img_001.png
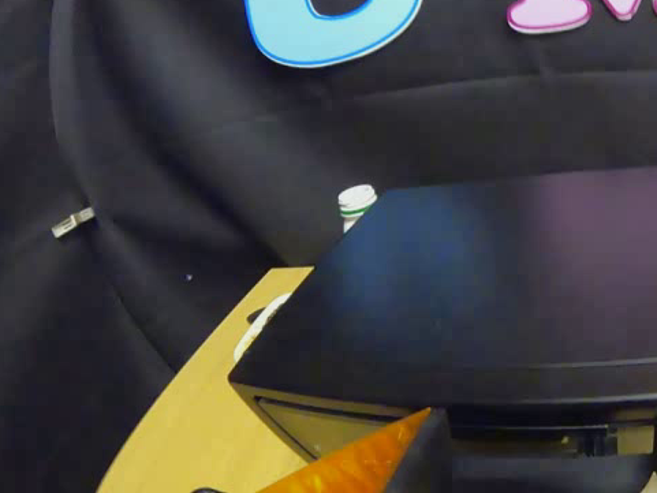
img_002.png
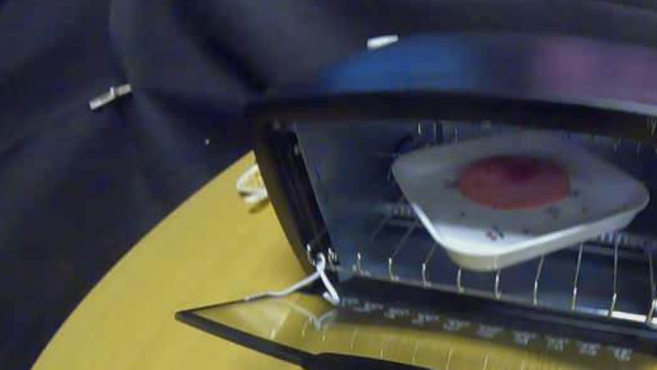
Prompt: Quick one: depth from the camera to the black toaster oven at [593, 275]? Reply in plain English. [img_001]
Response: Measured from the camera, the black toaster oven at [593, 275] is 6.8 in away.

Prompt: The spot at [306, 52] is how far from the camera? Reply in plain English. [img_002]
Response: The scene depth at the spot at [306, 52] is 31.4 in.

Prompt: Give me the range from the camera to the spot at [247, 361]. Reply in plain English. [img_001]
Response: The z-distance from the camera to the spot at [247, 361] is 8.4 in.

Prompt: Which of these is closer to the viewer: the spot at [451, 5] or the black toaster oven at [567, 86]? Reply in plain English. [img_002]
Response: The spot at [451, 5] and the black toaster oven at [567, 86] differ in depth, and the closer of them is the black toaster oven at [567, 86].

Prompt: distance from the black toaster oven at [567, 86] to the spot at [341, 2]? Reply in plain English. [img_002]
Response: In the real scene, the black toaster oven at [567, 86] and the spot at [341, 2] are separated by 26.4 in, point to point.

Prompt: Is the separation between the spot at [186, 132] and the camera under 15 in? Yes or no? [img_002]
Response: No.

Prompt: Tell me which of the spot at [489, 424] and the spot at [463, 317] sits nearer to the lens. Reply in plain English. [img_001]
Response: Depth-wise, of the spot at [489, 424] and the spot at [463, 317], the nearer is the spot at [489, 424].

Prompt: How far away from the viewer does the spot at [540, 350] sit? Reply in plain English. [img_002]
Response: From the lens, the spot at [540, 350] is about 8.4 in away.

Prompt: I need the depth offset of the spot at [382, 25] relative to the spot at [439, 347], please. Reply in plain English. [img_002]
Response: Measured from the camera, the spot at [382, 25] sits behind the spot at [439, 347] by 18.5 in.

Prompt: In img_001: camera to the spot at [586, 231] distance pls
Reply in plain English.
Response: Measured from the camera, the spot at [586, 231] is 8.0 in away.

